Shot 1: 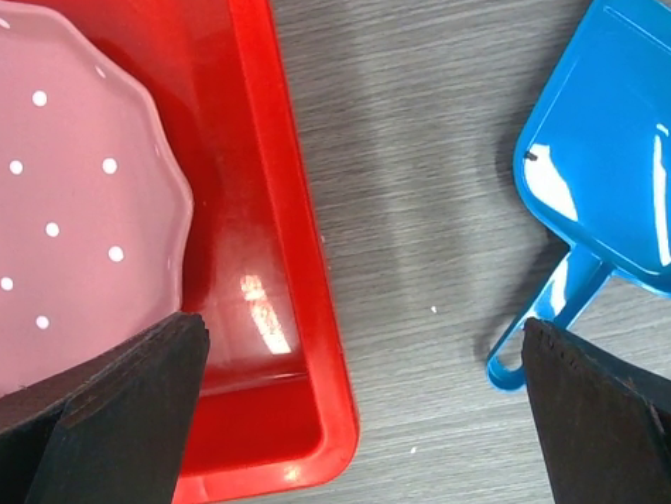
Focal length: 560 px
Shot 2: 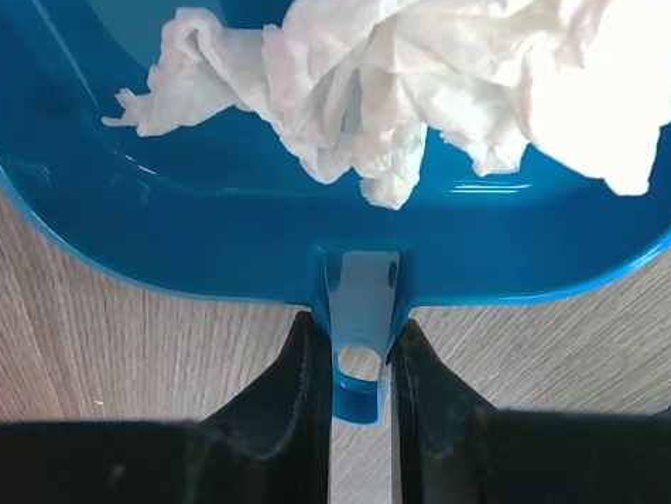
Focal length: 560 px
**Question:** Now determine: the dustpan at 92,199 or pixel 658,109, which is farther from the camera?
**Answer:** dustpan at 92,199

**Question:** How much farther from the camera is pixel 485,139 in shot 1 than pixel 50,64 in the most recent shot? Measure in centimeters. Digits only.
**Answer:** 15.9

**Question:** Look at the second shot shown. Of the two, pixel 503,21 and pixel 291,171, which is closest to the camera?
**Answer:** pixel 503,21

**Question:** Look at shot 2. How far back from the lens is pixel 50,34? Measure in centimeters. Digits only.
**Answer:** 9.5

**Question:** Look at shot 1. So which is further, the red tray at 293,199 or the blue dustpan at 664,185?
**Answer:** blue dustpan

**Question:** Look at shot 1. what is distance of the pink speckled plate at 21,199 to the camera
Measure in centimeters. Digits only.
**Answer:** 26.9

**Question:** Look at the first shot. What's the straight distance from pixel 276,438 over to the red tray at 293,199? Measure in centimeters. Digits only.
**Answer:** 9.3

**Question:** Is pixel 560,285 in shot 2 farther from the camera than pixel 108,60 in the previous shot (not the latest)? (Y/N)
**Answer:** N.

